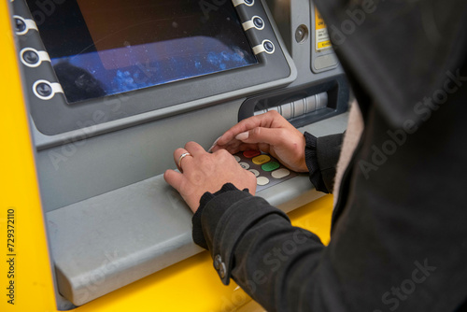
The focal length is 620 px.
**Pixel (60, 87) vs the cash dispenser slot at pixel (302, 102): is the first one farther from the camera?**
No.

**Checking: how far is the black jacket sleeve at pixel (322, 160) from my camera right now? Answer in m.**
Approximately 1.060 m.

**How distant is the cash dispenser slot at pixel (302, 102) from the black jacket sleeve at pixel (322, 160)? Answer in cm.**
Estimated: 24.6 cm.

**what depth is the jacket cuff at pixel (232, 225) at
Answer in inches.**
About 34.4 in from the camera.

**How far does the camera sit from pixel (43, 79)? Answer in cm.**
The depth is 97.5 cm.

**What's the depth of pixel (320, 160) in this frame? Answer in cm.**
Somewhere near 106.1 cm.

